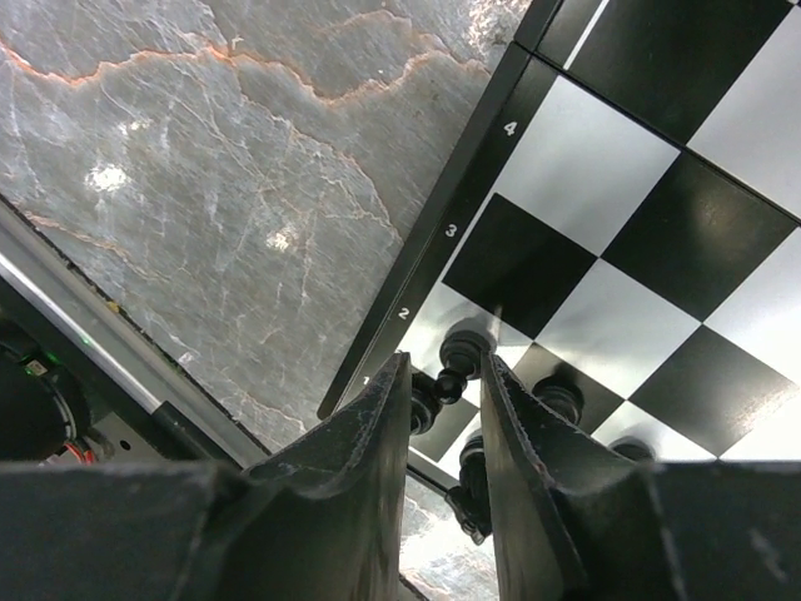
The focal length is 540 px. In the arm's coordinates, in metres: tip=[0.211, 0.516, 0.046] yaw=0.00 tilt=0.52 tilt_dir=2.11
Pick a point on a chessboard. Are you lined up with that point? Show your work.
Chessboard: at (702, 219)
Going straight down, the gripper lands at: (455, 345)
Gap right in the picture: about 0.060 m
Gap up in the picture: about 0.042 m
Picture right, in the arm's axes = (cos(yaw), sin(yaw)) = (cos(0.00), sin(0.00)) = (1.000, 0.000)
Picture up, in the arm's axes = (-sin(yaw), cos(yaw)) = (0.000, 1.000)
Move = gap right * picture right + gap up * picture up = 0.060 * (1.000, 0.000) + 0.042 * (0.000, 1.000) = (0.060, 0.042) m
Goal = tip + move = (0.211, 0.516) + (0.060, 0.042) = (0.271, 0.558) m
Distance to move = sqrt(0.060^2 + 0.042^2) = 0.073 m
Lined up (within 0.02 m)? 0.073 >= 0.02, so no
